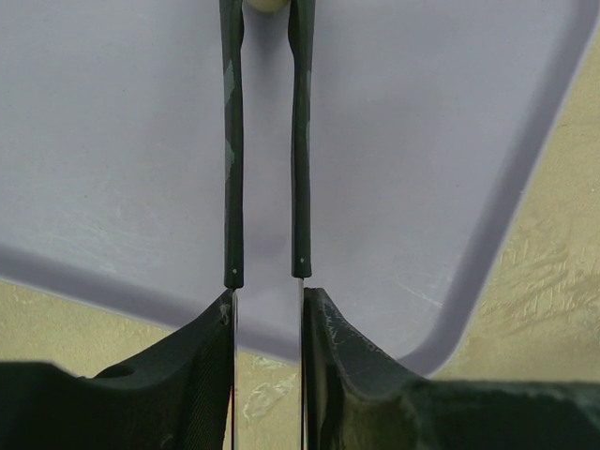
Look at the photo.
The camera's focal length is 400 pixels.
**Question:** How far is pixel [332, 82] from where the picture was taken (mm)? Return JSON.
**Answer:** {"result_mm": 175}

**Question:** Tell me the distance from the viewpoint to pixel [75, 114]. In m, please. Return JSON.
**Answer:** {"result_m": 0.162}

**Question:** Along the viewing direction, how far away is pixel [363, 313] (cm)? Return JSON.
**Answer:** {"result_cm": 19.4}

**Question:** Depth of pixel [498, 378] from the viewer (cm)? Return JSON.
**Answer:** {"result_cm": 21.5}

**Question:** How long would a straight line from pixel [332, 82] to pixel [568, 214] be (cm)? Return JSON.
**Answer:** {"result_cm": 13.9}

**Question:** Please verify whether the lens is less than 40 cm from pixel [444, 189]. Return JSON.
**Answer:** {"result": true}

